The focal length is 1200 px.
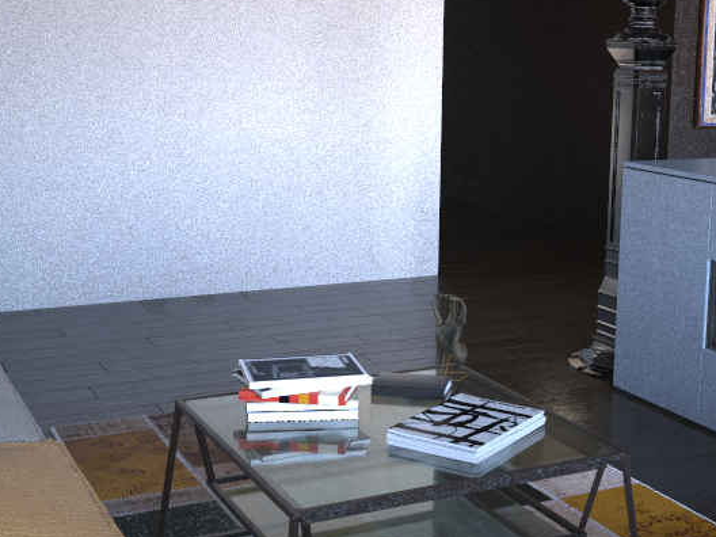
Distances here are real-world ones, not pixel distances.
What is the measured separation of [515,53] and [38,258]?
4.04 meters

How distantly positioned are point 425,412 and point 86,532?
2.57 feet

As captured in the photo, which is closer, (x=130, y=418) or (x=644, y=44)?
(x=130, y=418)

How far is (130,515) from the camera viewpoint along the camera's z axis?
3.23m

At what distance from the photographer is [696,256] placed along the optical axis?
3.86 m

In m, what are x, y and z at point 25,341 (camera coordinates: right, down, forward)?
(-1.33, 0.29, 5.04)

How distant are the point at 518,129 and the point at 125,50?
3589mm

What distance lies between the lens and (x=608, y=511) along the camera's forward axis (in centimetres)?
321

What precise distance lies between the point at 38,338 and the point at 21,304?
54 cm

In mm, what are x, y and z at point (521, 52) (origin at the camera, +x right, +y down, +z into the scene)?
(1137, -1509, 8287)

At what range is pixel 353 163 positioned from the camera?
609cm

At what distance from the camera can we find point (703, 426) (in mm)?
3908

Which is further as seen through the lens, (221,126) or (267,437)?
(221,126)

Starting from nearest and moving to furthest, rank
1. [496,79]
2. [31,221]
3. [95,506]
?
[95,506], [31,221], [496,79]

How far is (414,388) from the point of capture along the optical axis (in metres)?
2.89

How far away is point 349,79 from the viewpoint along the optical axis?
19.7ft

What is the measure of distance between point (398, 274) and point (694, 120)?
2070 mm

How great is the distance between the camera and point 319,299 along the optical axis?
582 centimetres

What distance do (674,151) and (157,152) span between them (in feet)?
9.96

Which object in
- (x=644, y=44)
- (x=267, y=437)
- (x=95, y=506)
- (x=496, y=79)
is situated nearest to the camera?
(x=95, y=506)

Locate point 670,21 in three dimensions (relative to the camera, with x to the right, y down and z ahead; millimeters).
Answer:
(1802, -1431, 6776)

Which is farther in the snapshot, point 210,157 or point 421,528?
point 210,157

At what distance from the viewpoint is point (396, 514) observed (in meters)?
2.73
